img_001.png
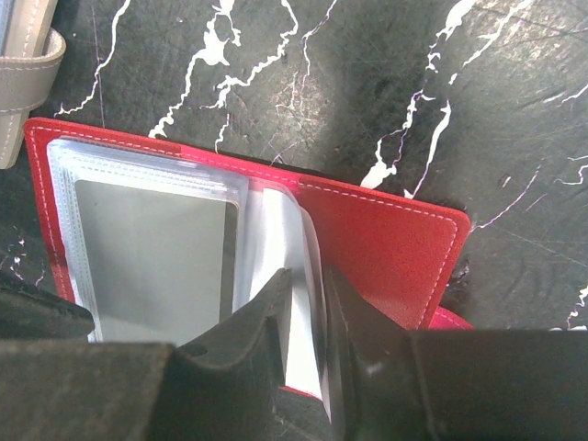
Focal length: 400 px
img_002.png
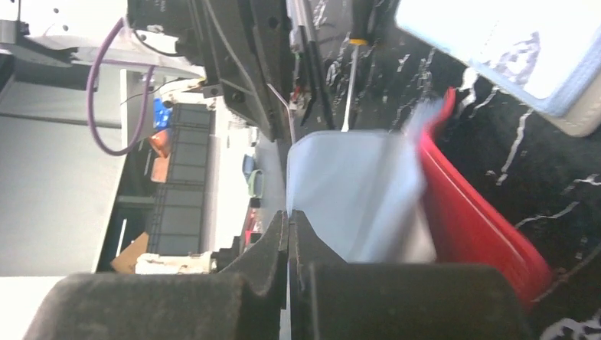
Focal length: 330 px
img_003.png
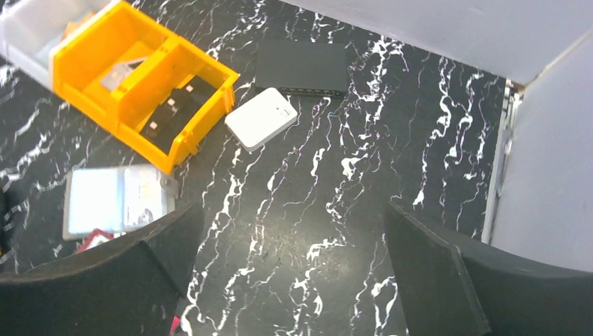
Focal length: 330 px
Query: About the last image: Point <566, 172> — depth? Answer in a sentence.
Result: The estimated depth of point <566, 172> from the camera is 43.7 centimetres.
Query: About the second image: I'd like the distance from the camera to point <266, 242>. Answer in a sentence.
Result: Measured from the camera, point <266, 242> is 10.0 centimetres away.
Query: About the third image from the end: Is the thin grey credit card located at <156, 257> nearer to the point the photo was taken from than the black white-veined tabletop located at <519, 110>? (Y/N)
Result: N
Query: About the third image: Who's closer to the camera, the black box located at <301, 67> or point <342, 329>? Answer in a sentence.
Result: Of the black box located at <301, 67> and point <342, 329>, nearest the camera position is point <342, 329>.
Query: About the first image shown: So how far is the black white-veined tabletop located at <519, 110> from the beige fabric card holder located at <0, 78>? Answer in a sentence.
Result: The segment joining the black white-veined tabletop located at <519, 110> and the beige fabric card holder located at <0, 78> has a length of 14.4 centimetres.
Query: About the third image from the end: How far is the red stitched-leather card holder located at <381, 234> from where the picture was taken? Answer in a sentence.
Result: Seen from the camera, the red stitched-leather card holder located at <381, 234> lies at a depth of 13.8 centimetres.
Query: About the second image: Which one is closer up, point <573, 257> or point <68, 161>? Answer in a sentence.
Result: Between point <573, 257> and point <68, 161>, the lens is nearest to point <573, 257>.
